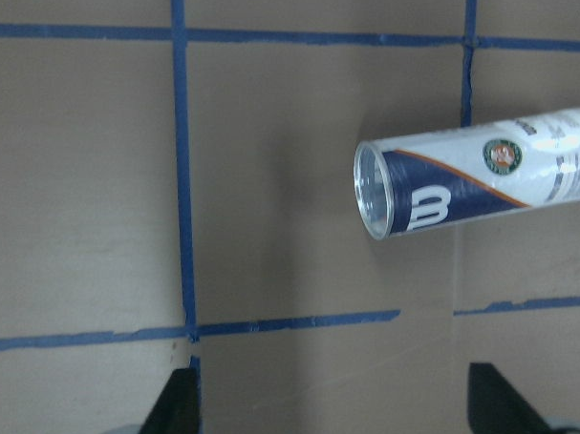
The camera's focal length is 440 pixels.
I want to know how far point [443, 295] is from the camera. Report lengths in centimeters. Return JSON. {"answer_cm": 40.7}
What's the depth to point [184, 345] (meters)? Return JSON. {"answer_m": 0.378}
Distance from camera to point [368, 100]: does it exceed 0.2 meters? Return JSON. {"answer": true}
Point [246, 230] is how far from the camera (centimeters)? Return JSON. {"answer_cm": 37.3}
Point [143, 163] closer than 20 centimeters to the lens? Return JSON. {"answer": false}
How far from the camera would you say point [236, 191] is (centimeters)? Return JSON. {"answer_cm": 36.8}
